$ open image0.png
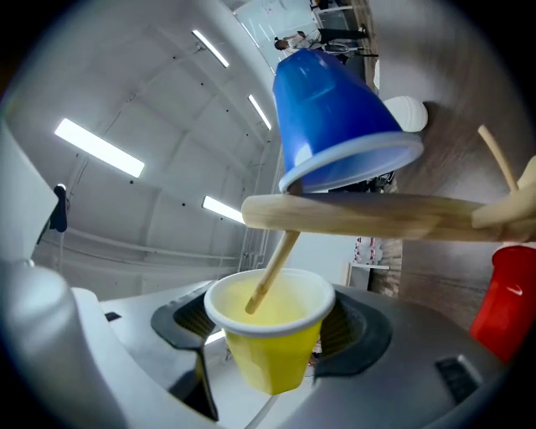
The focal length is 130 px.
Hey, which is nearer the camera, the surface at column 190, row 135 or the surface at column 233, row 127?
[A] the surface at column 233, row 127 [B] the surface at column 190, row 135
[B]

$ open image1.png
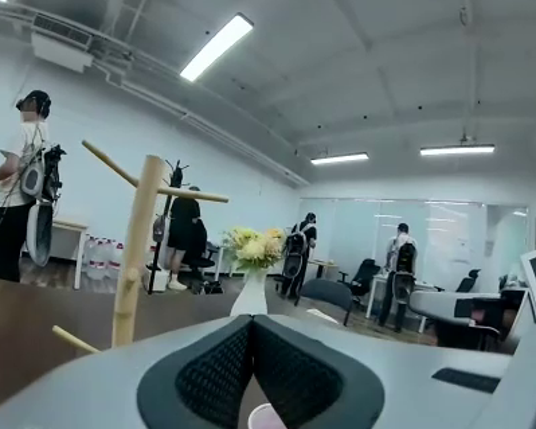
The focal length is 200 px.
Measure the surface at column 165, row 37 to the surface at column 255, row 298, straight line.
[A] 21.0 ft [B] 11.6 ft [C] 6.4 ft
[B]

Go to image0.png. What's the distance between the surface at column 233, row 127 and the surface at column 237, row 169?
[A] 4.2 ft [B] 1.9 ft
[A]

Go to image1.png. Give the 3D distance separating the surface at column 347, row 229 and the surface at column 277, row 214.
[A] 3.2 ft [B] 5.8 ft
[B]

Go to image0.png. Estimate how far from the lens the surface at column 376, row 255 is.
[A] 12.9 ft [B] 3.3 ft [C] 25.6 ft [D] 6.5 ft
[D]

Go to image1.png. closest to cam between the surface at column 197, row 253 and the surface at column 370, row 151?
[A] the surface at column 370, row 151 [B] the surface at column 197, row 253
[B]

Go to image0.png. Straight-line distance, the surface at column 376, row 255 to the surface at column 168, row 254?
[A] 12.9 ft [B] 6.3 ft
[A]

